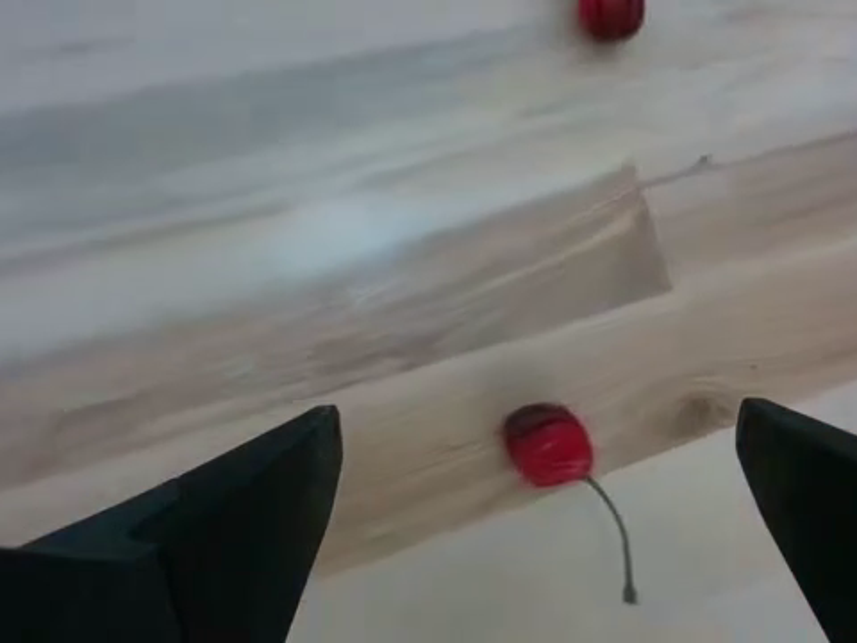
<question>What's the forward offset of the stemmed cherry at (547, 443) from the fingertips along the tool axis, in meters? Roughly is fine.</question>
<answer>0.03</answer>
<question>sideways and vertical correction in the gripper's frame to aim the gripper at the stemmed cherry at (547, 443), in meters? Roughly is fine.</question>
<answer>0.01 to the right; 0.02 down</answer>
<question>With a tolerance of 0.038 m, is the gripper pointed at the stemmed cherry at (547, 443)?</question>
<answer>Yep</answer>
